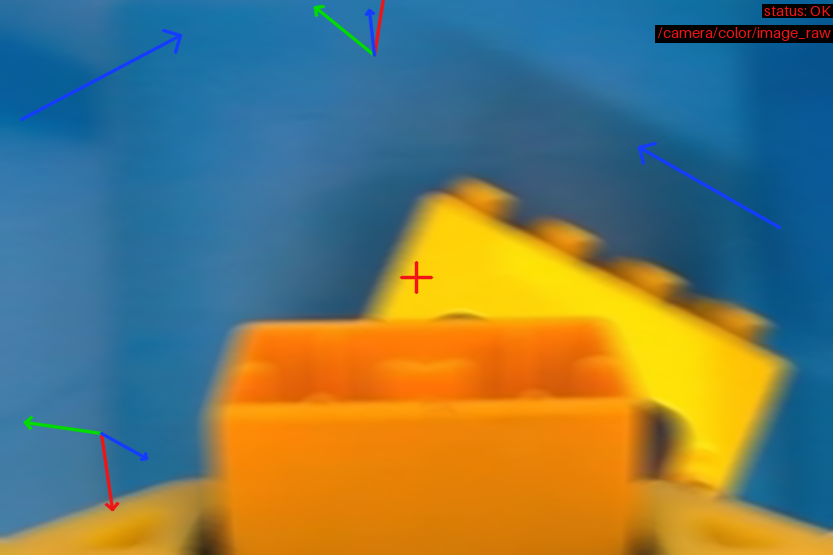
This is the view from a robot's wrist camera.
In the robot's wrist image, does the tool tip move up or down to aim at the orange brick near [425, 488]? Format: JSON {"result": "up"}
